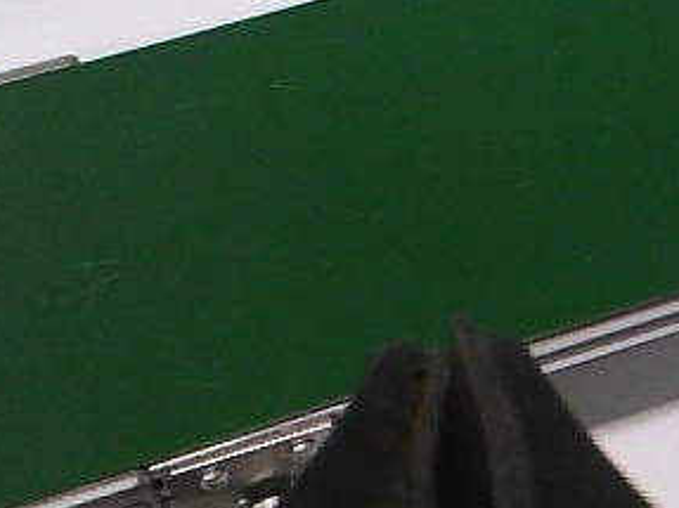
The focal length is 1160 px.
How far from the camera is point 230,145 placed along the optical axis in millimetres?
371

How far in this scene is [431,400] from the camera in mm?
105

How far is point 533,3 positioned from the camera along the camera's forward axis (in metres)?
0.39

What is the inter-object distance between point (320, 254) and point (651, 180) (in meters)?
0.10

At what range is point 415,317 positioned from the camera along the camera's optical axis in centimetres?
32.9

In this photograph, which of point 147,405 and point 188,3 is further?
point 188,3

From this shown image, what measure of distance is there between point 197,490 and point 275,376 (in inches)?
1.40

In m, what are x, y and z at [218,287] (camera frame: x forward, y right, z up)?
(0.344, -0.035, -0.009)

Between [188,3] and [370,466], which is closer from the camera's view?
[370,466]

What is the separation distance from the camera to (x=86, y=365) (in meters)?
0.34

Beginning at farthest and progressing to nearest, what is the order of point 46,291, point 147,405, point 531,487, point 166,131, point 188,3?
point 188,3 > point 166,131 > point 46,291 > point 147,405 > point 531,487

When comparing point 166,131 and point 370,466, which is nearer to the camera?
point 370,466

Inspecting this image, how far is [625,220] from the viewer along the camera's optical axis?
1.098ft

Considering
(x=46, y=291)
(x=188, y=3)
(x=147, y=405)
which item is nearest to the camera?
(x=147, y=405)

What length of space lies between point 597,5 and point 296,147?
11.3cm

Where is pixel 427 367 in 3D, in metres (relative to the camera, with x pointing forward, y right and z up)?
(0.111, 0.008, -0.011)

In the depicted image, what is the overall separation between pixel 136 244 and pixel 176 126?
0.04 meters

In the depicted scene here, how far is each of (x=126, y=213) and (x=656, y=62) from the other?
0.570ft

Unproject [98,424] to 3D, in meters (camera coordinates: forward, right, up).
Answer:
(0.325, -0.064, -0.045)

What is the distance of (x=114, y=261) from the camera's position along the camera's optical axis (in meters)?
0.35

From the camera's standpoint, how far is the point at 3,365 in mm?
340

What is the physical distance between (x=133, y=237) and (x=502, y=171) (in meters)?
0.11

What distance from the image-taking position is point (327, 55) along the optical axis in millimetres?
385
